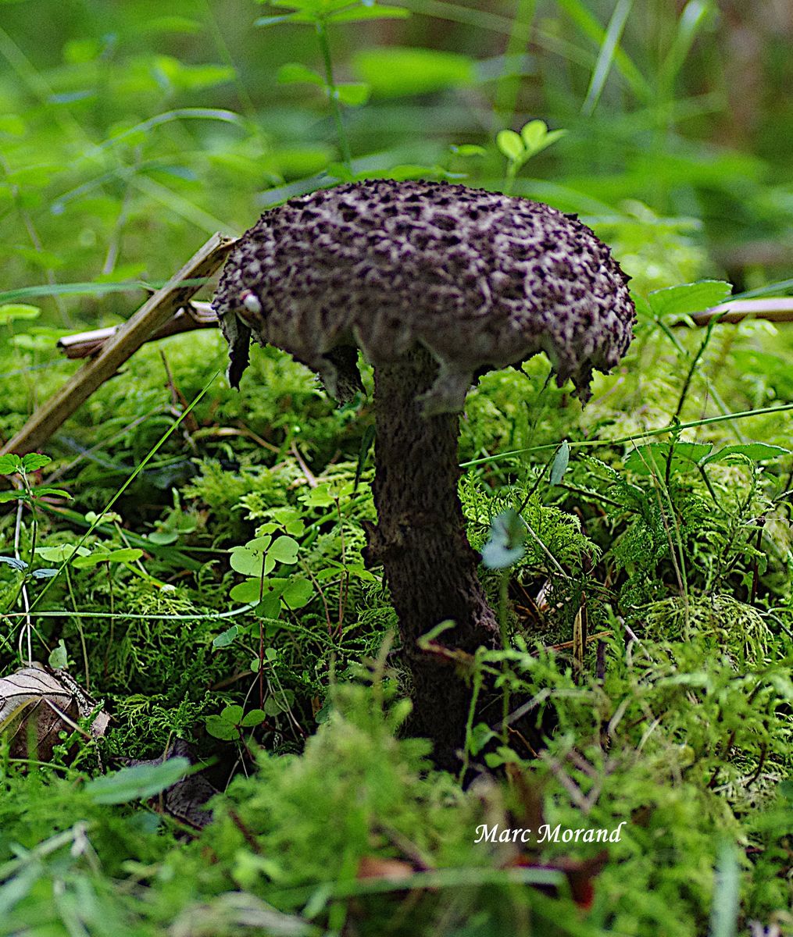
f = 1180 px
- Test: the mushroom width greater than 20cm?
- No.
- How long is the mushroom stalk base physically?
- 9.2cm.
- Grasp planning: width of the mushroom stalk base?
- 2.3cm.
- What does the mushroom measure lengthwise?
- 11.6cm.
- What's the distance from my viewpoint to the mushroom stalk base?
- 26.1cm.
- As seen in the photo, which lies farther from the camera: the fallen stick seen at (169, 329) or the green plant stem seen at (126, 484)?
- The fallen stick.
